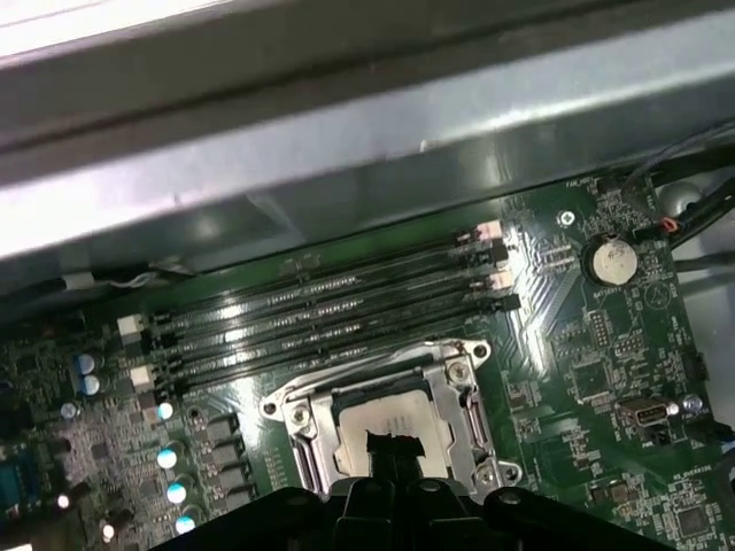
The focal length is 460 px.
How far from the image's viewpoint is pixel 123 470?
19.5 centimetres

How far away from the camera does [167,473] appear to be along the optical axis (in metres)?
0.195

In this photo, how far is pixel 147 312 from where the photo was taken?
19.5 centimetres

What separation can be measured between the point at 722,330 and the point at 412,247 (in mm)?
160

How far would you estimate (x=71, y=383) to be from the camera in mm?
195

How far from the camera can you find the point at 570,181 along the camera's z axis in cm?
20.3

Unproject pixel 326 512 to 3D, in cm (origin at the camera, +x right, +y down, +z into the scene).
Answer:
(-0.9, 5.2, 10.2)

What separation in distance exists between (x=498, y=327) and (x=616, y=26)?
6.39 inches

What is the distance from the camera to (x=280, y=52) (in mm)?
46

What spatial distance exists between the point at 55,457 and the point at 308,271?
0.445 feet

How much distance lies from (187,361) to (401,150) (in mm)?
172

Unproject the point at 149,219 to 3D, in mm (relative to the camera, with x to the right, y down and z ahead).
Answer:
(-23, -7, 49)

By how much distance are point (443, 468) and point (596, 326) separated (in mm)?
93

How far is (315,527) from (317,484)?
0.104 meters

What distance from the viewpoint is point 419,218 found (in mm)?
192

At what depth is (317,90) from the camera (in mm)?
48

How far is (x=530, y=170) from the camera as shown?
153 millimetres

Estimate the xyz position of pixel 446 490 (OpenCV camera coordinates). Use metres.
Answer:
(0.020, 0.051, 0.110)
